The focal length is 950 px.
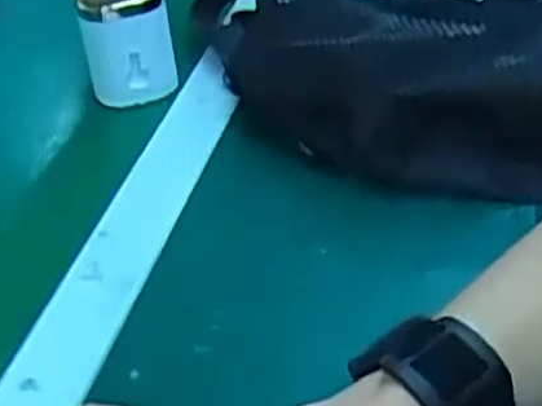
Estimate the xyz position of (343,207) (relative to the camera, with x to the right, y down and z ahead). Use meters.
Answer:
(0.037, 0.002, 0.486)

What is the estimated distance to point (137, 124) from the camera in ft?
2.062

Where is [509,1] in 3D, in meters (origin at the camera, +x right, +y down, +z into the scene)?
(0.139, -0.117, 0.544)

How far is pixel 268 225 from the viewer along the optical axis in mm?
481

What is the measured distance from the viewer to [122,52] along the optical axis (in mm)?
576

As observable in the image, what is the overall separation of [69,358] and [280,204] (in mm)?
134

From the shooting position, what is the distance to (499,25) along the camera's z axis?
1.737ft

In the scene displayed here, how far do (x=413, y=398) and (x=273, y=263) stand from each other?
158 mm

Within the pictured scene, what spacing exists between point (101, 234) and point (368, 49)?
0.176m

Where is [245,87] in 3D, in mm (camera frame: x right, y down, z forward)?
(-16, -70, 573)

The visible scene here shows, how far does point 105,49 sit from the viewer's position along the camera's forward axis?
57.3 cm

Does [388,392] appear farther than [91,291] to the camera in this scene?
No

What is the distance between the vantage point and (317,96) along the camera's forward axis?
0.520 meters

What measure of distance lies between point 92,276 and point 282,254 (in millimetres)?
96

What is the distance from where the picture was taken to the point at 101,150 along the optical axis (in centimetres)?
66.4

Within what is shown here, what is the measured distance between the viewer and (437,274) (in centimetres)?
46.5

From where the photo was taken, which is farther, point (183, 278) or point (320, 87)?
point (320, 87)

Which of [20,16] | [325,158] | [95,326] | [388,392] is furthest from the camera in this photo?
[20,16]

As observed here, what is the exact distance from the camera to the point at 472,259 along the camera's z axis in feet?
1.531

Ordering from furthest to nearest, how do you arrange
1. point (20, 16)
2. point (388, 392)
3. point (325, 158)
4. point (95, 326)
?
point (20, 16), point (325, 158), point (95, 326), point (388, 392)

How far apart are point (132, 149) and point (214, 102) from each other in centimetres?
9.3

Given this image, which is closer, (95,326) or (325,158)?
(95,326)

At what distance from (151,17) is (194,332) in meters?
0.229
